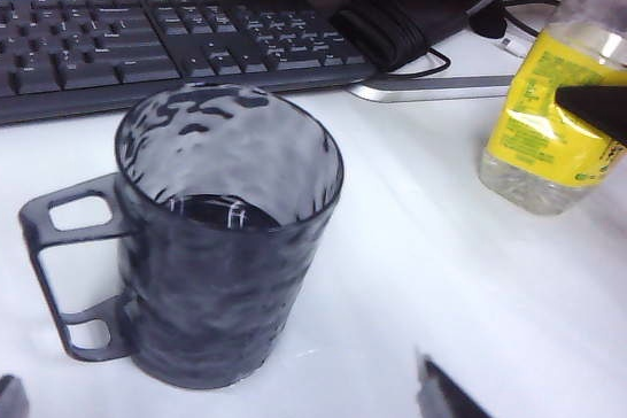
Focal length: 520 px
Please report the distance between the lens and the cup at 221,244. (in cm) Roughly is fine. The camera is 15 cm from the cup at 221,244.
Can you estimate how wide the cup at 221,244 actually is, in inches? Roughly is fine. About 3 in.
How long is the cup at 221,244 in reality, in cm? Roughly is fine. around 12 cm
